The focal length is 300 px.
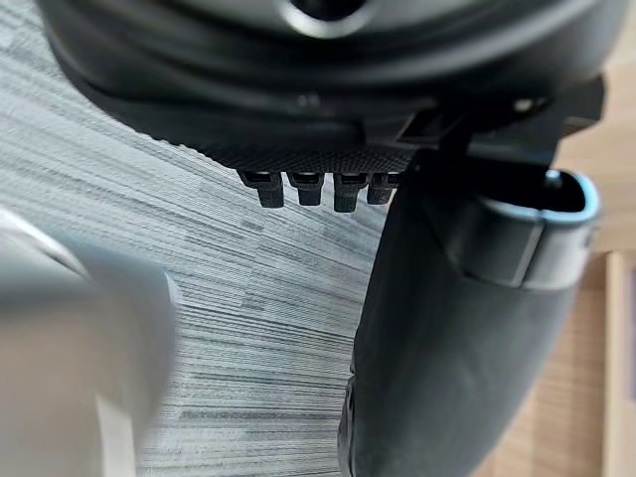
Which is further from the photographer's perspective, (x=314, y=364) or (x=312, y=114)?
(x=314, y=364)

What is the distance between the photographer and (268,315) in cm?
66.1

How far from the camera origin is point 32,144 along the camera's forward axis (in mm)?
449

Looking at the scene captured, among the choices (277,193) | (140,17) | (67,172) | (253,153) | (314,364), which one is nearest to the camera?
(140,17)

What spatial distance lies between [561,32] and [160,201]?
0.62m

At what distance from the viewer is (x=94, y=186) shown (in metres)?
0.49

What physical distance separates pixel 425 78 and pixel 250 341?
2.158 ft

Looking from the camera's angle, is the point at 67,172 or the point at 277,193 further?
the point at 67,172

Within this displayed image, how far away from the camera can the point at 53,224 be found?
45.9 centimetres

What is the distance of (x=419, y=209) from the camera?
4.8cm

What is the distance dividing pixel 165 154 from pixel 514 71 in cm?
63.9

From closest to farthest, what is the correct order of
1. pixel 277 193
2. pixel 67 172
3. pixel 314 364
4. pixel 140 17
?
pixel 140 17
pixel 277 193
pixel 67 172
pixel 314 364

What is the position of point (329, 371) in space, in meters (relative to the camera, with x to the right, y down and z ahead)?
(-0.004, 0.297, 0.744)

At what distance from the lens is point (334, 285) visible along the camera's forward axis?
0.77 m

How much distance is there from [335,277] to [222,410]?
1.259ft

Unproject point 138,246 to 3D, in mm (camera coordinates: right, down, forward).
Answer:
(-341, -11, 525)

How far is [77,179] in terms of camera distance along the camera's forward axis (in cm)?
48.0

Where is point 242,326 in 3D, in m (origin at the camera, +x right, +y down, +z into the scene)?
(-0.187, 0.155, 0.628)

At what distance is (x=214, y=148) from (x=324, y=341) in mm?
719

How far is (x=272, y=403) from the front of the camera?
655mm

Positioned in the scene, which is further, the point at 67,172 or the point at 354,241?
the point at 354,241

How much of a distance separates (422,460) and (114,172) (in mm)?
623

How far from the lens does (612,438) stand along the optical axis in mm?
515
